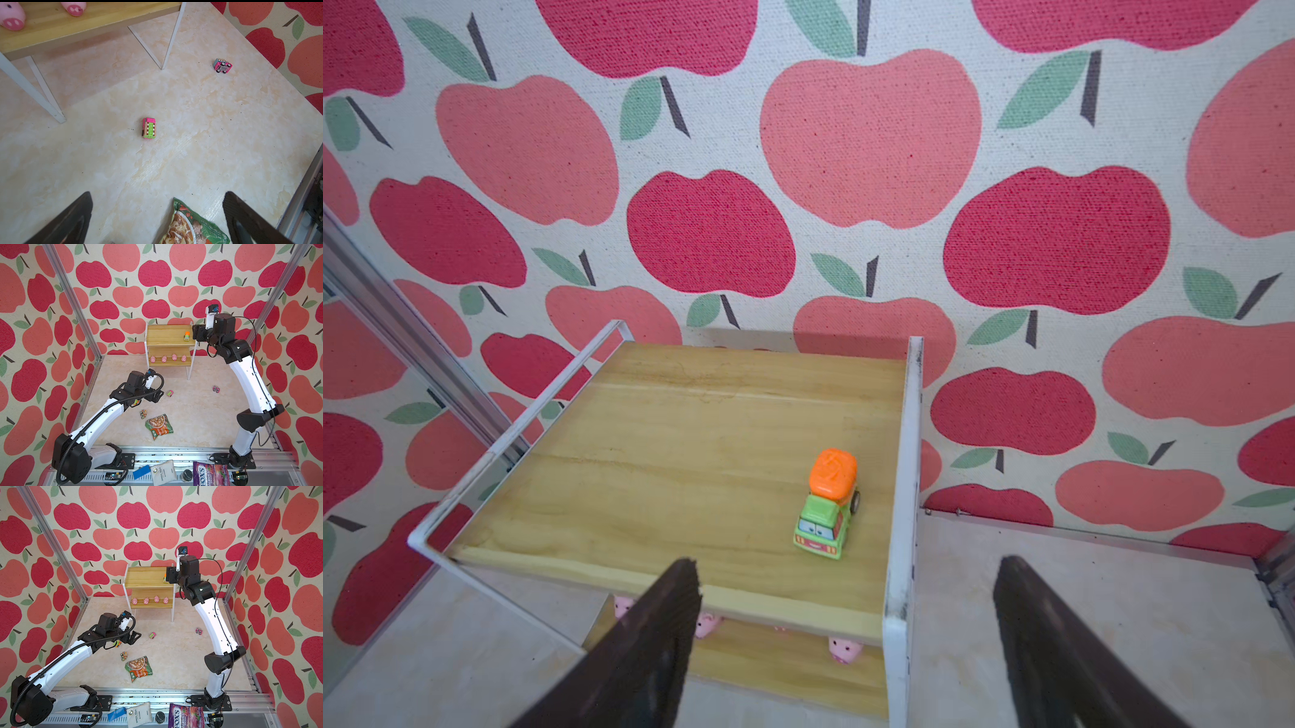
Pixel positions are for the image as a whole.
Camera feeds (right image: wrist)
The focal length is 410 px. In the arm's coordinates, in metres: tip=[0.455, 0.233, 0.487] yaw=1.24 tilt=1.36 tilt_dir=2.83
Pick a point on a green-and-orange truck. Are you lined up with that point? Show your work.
Green-and-orange truck: pixel (829, 503)
Spot straight below the gripper: (870, 727)
Offset right in the picture ≈ -0.017 m
Offset up in the picture ≈ 0.085 m
Picture right, in the arm's axes = (cos(yaw), sin(yaw)) = (cos(1.24), sin(1.24)) = (0.325, 0.946)
Picture up, in the arm's axes = (-sin(yaw), cos(yaw)) = (-0.946, 0.325)
Move = offset right × picture right + offset up × picture up = -0.017 × (0.325, 0.946) + 0.085 × (-0.946, 0.325) = (-0.086, 0.012) m
Target = tip + move = (0.455, 0.233) + (-0.086, 0.012) = (0.369, 0.245) m
Length of the move = √((-0.086)² + 0.012²) = 0.087 m
Lined up (within 0.02 m)? 0.087 ≥ 0.02, so no
